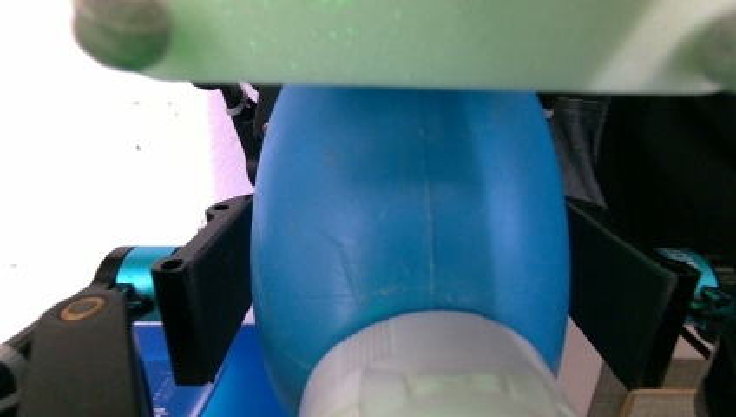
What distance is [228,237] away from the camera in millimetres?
84

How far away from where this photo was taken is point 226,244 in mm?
83

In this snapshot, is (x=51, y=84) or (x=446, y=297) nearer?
(x=446, y=297)

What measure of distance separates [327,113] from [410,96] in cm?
1.5

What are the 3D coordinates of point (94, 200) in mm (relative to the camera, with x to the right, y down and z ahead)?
(-208, -6, 284)

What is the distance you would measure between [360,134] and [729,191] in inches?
13.53

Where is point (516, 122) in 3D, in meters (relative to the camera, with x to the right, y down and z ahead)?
(0.027, -0.016, 0.069)

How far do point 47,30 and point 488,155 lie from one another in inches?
12.31

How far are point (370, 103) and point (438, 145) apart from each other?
14mm

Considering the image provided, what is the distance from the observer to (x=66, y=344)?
5.5cm

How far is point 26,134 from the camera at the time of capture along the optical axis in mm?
266

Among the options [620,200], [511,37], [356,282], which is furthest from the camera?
[620,200]

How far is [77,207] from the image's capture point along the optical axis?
285 millimetres

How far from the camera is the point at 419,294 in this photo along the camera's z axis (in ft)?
0.204

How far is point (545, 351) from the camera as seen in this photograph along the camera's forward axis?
0.067 m

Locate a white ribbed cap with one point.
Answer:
(434, 372)

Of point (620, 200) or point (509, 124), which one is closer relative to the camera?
point (509, 124)

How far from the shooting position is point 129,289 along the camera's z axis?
0.245 ft
